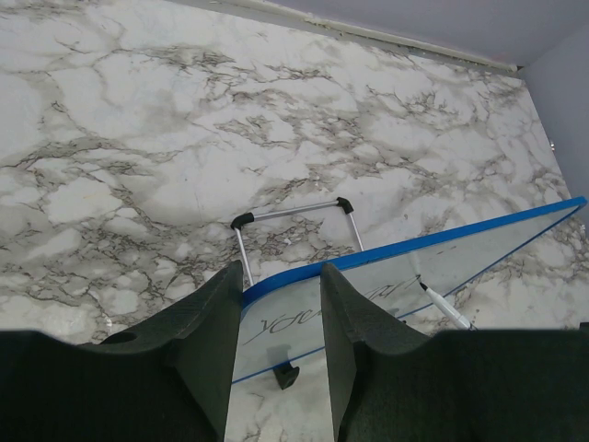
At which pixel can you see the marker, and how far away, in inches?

x=444, y=307, 10 inches

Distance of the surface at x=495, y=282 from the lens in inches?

21 inches

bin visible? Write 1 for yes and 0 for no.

0

